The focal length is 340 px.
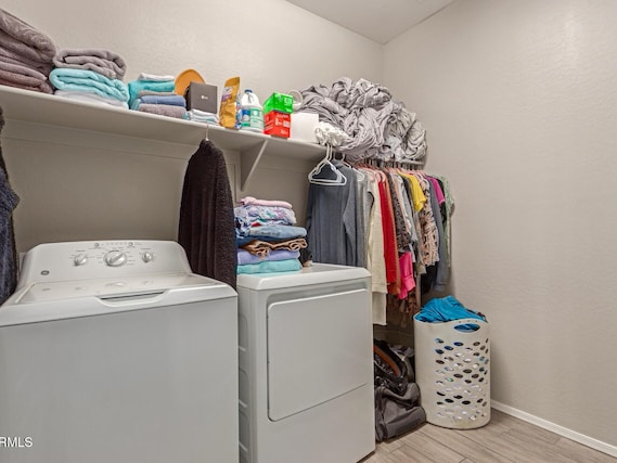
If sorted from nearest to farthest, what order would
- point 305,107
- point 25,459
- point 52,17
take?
point 25,459
point 52,17
point 305,107

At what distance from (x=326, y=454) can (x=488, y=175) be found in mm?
1810

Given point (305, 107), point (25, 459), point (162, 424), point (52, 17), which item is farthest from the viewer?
point (305, 107)

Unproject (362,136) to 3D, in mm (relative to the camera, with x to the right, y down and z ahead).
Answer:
(330, -582, 2055)

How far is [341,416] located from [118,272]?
1132 mm

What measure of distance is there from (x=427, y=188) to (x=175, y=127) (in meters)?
1.56

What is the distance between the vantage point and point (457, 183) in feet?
7.55

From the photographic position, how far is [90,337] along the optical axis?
90cm

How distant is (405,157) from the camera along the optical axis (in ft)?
7.83

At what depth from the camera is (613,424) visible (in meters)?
1.65

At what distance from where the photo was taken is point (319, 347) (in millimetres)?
1434

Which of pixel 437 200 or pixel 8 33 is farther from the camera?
pixel 437 200

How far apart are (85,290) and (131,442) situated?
0.47 metres

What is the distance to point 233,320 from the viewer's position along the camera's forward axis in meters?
1.15

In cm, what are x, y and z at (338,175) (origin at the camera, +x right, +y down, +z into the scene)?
(18, -33, 196)

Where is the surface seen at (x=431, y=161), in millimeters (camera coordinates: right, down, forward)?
(894, -516, 2472)

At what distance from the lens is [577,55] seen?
1.76 m

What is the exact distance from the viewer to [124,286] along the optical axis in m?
1.07

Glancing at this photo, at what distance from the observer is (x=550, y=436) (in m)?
1.80

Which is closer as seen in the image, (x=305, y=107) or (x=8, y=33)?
(x=8, y=33)

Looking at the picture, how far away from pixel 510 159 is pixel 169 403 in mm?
2128

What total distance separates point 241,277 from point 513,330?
166 cm

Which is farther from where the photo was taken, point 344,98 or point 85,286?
point 344,98
